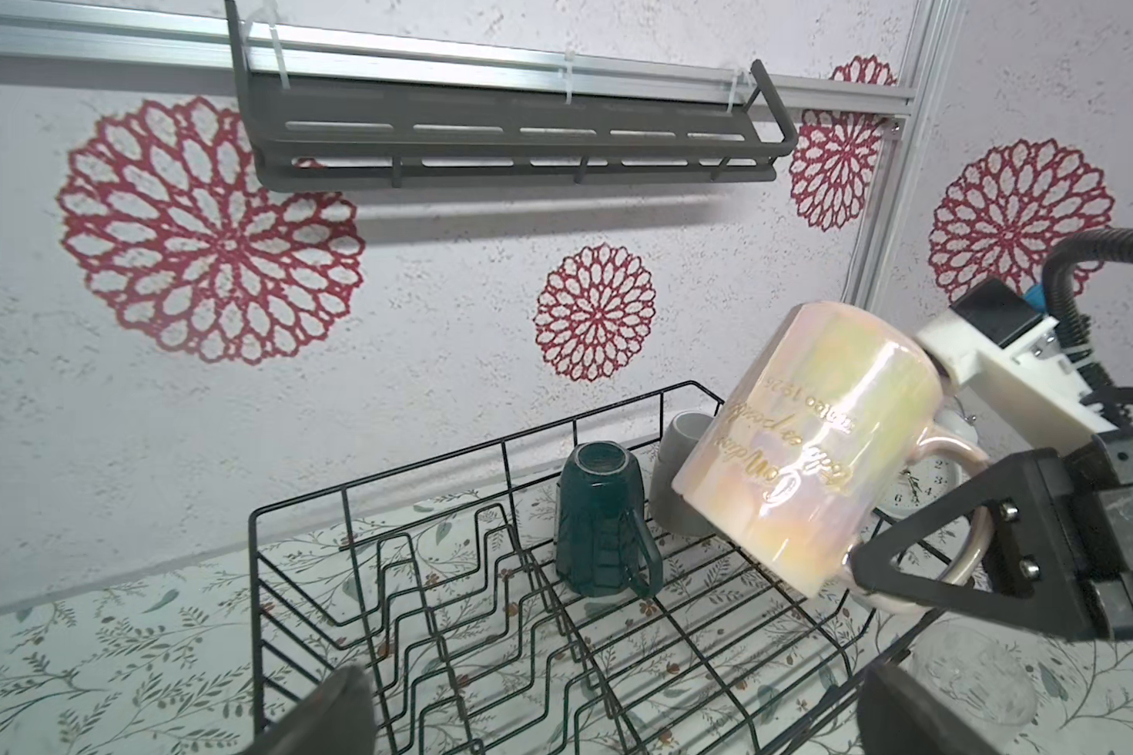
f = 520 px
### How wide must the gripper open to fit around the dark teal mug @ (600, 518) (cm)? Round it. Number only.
8

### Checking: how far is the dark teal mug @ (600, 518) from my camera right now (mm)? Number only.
426

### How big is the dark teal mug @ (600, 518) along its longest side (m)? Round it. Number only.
0.13

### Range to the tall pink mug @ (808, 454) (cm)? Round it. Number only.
20

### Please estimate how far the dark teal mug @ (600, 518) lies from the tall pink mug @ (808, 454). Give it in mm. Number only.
257

